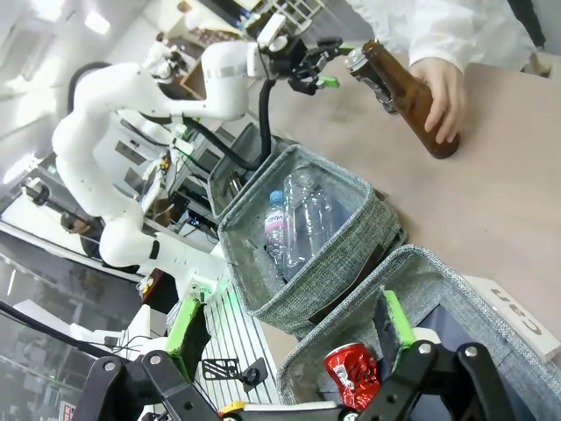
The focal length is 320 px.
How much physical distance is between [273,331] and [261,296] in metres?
0.080

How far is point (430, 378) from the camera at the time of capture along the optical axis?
9.0 centimetres

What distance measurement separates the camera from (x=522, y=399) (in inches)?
7.47

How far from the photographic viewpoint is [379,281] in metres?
0.308

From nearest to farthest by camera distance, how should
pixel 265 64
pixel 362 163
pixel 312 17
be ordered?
pixel 362 163, pixel 265 64, pixel 312 17

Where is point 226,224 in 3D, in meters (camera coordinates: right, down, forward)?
(-0.106, 0.012, 0.608)

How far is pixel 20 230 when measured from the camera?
2765 millimetres

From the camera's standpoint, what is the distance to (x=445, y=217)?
1.199 ft

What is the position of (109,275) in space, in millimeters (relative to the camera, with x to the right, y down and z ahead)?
(-2099, 707, 3452)

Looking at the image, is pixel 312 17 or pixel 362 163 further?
pixel 312 17

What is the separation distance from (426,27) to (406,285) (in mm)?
363

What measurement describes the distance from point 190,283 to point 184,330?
0.924 meters

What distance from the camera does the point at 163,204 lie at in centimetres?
277.1

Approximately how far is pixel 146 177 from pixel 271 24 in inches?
107.94

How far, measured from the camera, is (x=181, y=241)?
3.271ft

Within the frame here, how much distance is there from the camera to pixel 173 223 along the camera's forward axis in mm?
2798

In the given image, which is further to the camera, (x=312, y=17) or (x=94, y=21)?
(x=312, y=17)
